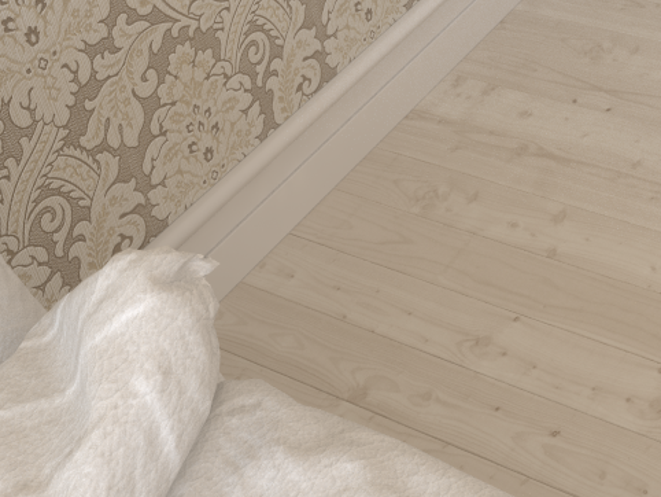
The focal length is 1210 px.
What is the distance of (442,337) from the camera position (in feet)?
5.13

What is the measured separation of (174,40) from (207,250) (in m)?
0.30

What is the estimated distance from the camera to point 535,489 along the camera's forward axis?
4.47 ft

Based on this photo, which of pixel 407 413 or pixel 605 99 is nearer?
pixel 407 413

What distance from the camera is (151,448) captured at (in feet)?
2.43

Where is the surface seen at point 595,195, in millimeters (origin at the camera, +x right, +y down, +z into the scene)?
(383, -76, 1719)

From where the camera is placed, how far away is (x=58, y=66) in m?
1.35

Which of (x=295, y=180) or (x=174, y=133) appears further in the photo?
(x=295, y=180)

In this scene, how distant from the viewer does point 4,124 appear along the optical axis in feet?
4.31

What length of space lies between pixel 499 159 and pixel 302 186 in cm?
30

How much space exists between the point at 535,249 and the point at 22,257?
2.22 feet

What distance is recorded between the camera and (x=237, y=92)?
161 centimetres

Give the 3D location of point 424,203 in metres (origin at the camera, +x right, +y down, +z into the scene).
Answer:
(0.14, -0.07, 1.77)

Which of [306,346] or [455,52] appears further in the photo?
[455,52]

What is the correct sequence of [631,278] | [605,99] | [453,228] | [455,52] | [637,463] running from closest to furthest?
[637,463] → [631,278] → [453,228] → [605,99] → [455,52]

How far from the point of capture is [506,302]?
1589mm

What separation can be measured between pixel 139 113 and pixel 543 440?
615mm

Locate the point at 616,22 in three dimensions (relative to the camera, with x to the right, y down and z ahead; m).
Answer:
(0.50, -0.39, 2.05)

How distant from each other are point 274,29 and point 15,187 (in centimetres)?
44

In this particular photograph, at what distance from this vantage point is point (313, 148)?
177 centimetres

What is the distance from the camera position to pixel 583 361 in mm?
1489

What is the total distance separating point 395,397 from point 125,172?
0.43m

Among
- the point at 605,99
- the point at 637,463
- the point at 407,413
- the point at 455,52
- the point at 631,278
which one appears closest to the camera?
the point at 637,463
